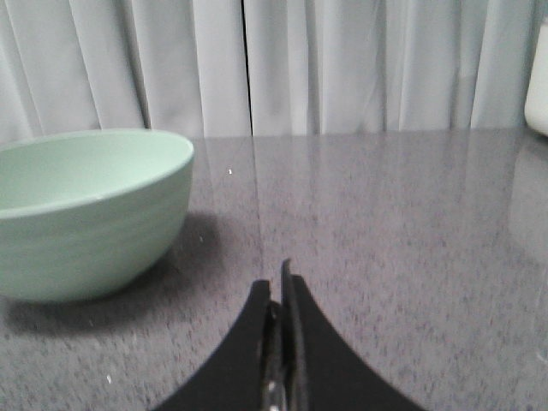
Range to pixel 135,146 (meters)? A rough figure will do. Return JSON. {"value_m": 0.41}
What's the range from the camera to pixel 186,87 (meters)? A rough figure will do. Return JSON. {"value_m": 0.76}
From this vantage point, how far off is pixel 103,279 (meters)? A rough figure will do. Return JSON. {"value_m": 0.28}
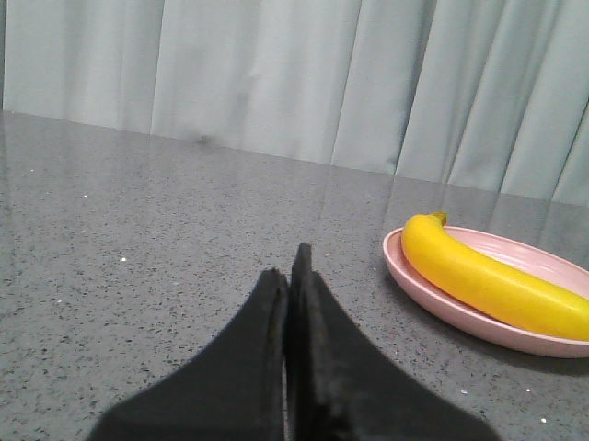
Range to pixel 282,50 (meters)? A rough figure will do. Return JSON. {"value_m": 0.74}
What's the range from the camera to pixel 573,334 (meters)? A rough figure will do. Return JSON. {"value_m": 0.31}
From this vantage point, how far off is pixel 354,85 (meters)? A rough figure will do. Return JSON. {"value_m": 0.75}
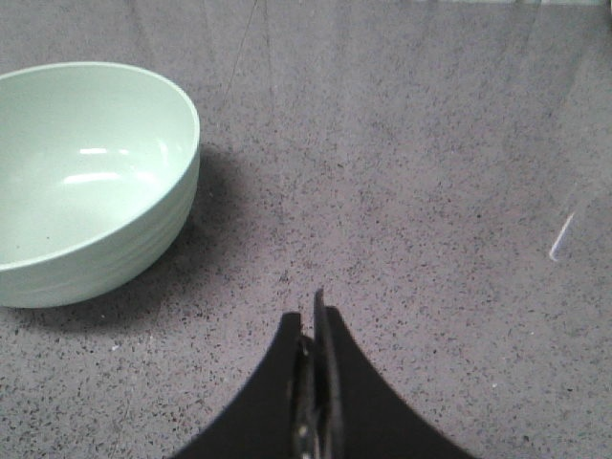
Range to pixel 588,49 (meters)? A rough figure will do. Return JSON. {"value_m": 0.56}
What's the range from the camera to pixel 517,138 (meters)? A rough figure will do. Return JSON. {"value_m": 0.44}
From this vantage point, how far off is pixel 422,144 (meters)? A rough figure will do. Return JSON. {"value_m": 0.44}
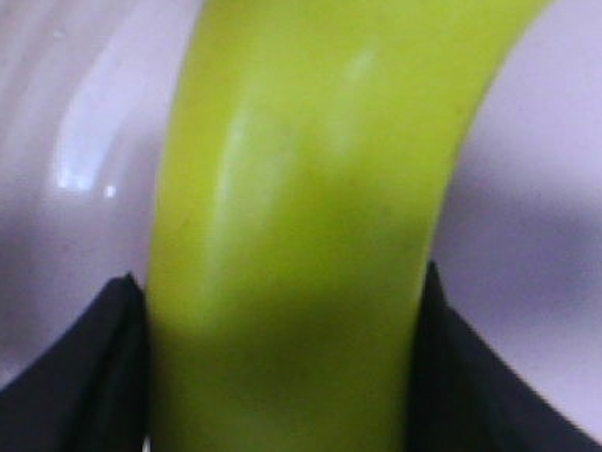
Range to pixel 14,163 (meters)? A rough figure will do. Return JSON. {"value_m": 0.12}
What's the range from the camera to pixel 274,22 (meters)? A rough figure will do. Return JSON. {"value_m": 0.09}
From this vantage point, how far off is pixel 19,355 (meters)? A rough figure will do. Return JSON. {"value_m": 0.13}
